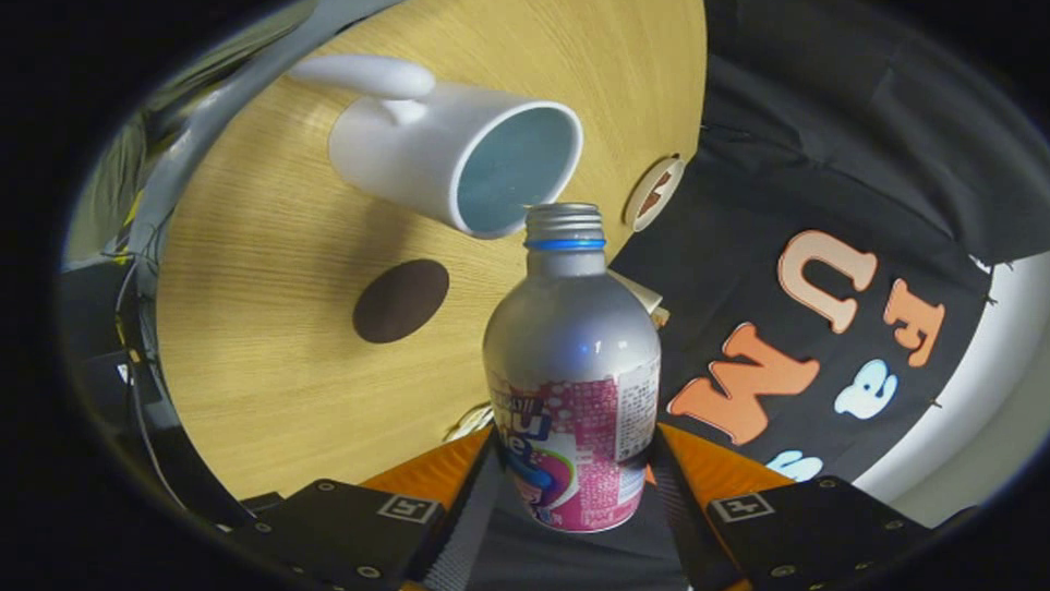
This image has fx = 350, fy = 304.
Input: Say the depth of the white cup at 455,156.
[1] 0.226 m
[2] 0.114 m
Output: 2
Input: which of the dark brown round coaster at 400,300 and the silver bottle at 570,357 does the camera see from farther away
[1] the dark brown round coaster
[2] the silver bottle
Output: 1
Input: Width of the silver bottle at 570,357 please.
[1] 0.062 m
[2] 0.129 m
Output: 1
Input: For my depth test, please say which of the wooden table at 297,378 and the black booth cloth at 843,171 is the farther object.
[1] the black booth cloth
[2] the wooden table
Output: 1
